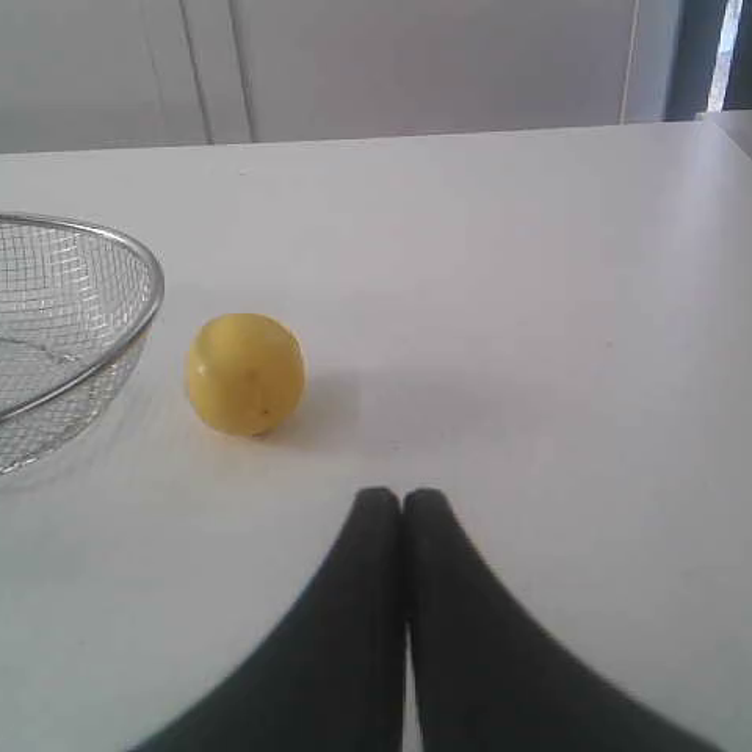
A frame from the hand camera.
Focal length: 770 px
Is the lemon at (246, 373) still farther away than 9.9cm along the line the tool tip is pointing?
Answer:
yep
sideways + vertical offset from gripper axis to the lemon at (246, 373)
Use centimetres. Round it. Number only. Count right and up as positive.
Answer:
[-6, -6]
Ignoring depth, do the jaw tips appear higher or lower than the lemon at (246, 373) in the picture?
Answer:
lower
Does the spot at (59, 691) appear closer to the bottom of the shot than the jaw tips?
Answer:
yep
